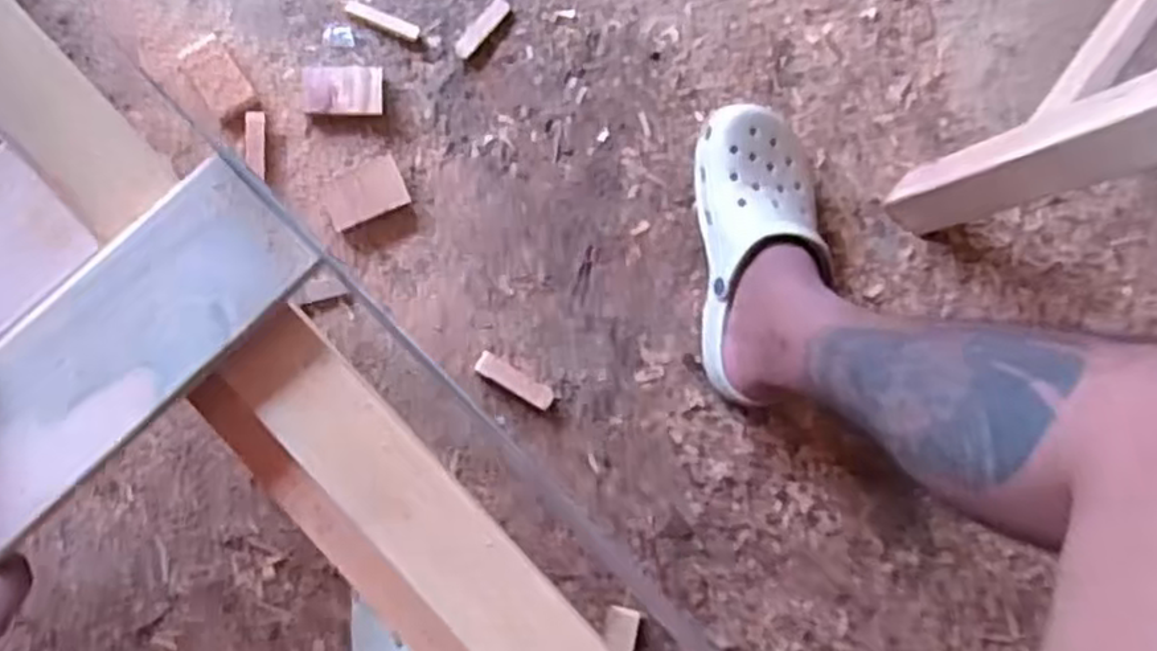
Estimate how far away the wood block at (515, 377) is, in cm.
83.1
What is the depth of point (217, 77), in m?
0.866
